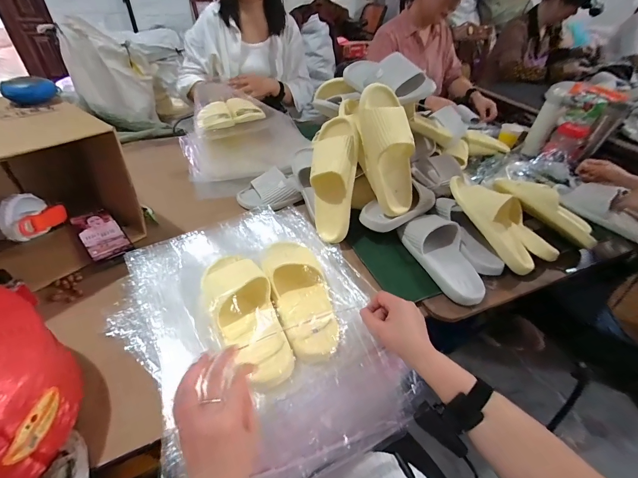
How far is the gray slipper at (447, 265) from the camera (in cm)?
64.3
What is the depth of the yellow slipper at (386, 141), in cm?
66.1
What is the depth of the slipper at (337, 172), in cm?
67.8
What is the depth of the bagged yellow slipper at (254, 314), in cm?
49.0
